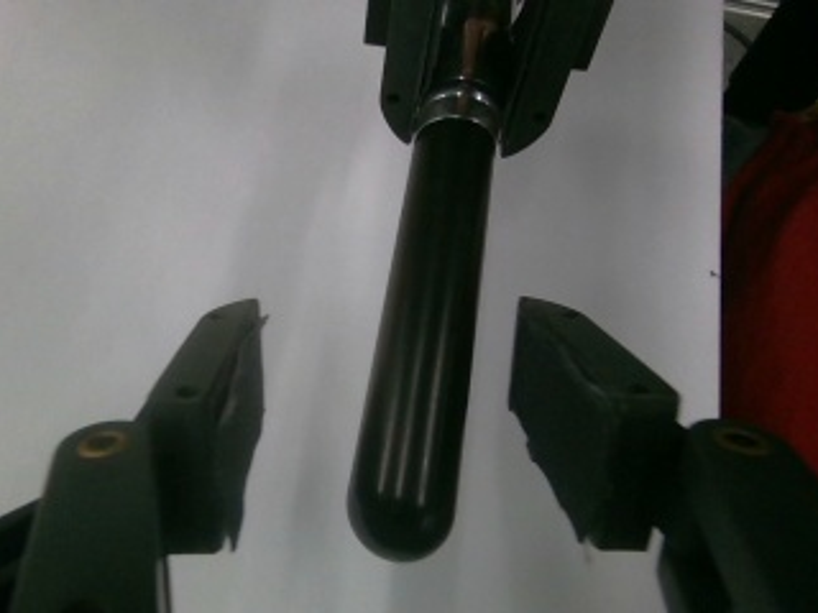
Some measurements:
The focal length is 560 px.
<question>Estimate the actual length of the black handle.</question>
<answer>3 inches.</answer>
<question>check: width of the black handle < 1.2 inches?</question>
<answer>Yes.</answer>
